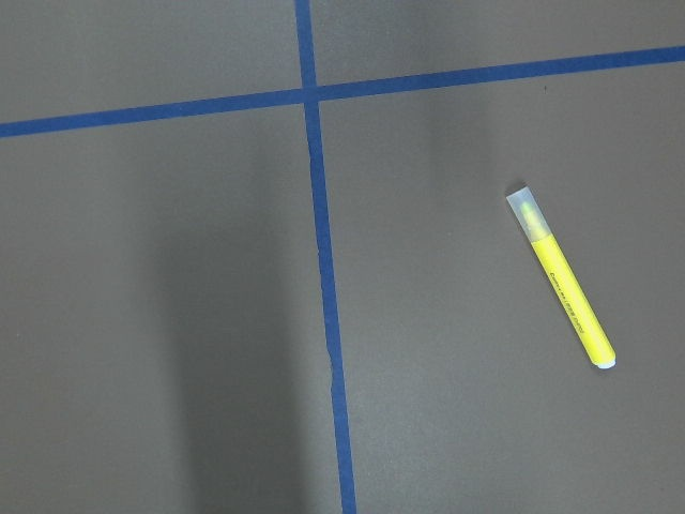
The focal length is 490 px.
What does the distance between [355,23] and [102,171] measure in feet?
0.69

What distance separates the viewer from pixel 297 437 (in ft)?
1.18

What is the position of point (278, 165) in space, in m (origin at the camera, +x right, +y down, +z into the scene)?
(-0.045, -0.064, 0.350)

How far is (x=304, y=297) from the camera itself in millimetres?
353

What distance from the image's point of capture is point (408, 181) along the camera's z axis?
1.135 feet

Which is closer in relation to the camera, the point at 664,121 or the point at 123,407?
the point at 664,121

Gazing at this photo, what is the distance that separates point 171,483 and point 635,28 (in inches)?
18.06

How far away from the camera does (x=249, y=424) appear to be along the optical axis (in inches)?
14.16

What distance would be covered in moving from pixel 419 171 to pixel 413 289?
83 mm

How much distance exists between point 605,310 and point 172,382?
31.2 cm

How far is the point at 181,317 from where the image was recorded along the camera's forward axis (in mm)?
359

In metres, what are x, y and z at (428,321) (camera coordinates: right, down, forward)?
(0.061, 0.047, 0.350)

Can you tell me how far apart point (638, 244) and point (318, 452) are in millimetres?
268

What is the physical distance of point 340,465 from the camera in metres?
0.36

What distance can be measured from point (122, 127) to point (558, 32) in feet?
1.02

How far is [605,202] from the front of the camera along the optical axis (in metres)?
0.34

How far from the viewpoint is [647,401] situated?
0.34 meters

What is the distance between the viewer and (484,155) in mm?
342

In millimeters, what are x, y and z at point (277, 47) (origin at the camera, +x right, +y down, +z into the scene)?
(-45, -145, 346)
